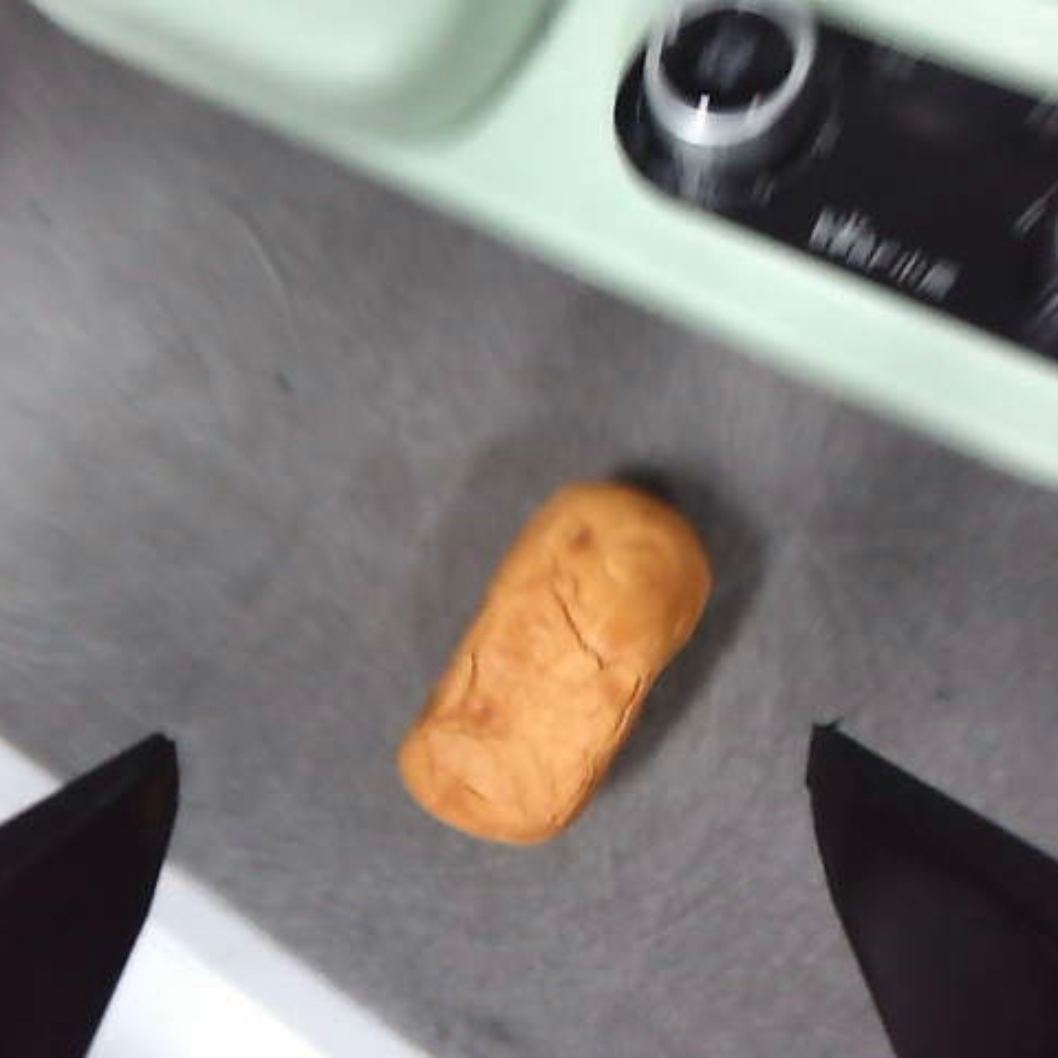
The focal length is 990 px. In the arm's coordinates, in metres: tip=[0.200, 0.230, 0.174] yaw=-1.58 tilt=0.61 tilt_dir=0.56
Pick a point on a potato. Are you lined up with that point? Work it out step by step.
Potato: pixel (556, 664)
Spot straight below the gripper: (688, 711)
Gap right in the image: about -0.021 m
Gap up in the image: about 0.012 m
Image right, in the arm's axes = (cos(yaw), sin(yaw)) = (cos(-1.58), sin(-1.58)) = (-0.009, -1.000)
Image up, in the arm's axes = (-sin(yaw), cos(yaw)) = (1.000, -0.009)
Move = gap right * image right + gap up * image up = -0.021 * (-0.009, -1.000) + 0.012 * (1.000, -0.009) = (0.012, 0.021) m
Goal = tip + move = (0.200, 0.230) + (0.012, 0.021) = (0.212, 0.251) m
Distance to move = sqrt(0.012^2 + 0.021^2) = 0.024 m
Lined up (within 0.02 m)? 0.024 >= 0.02, so no
